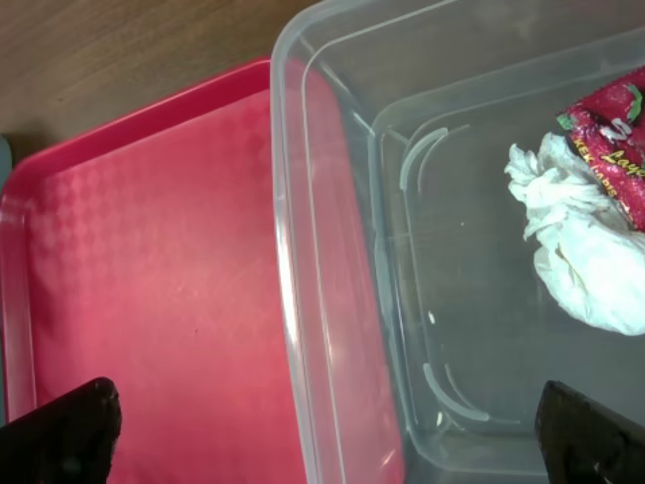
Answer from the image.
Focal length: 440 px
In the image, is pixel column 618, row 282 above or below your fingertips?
above
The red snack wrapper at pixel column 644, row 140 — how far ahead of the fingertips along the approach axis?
10.4 cm
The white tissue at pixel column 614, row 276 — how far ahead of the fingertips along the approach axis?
6.7 cm
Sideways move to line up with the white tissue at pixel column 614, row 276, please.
right by 10.5 cm
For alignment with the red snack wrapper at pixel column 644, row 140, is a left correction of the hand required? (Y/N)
N
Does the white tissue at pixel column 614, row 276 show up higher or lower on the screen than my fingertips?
higher
